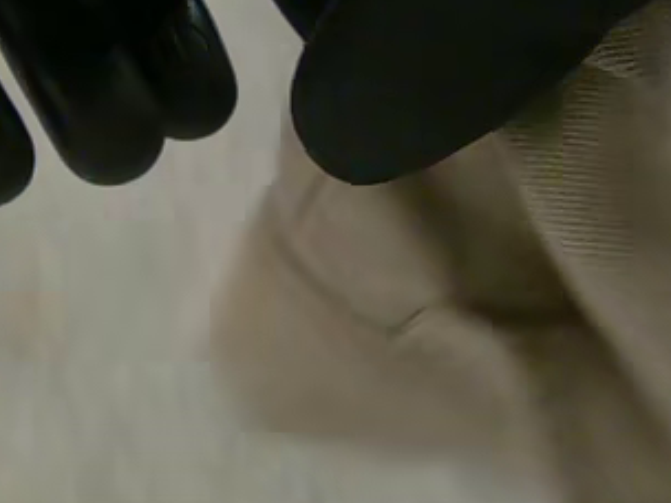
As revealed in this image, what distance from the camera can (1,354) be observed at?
52.4 centimetres

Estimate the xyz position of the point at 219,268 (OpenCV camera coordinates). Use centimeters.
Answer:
(-7.5, 1.0, 55.4)

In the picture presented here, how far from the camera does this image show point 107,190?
0.553m

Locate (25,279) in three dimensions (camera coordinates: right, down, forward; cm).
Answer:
(-19.8, 1.8, 53.5)

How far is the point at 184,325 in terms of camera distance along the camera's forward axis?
544 millimetres

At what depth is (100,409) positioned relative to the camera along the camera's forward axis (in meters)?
0.527

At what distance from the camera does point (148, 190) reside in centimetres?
55.7

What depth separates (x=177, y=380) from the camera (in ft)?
1.762

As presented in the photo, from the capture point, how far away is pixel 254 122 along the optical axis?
0.576 m

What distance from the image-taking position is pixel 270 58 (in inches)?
23.09

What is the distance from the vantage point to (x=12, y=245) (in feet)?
1.763

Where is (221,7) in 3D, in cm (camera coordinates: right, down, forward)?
(-7.9, -17.0, 58.9)
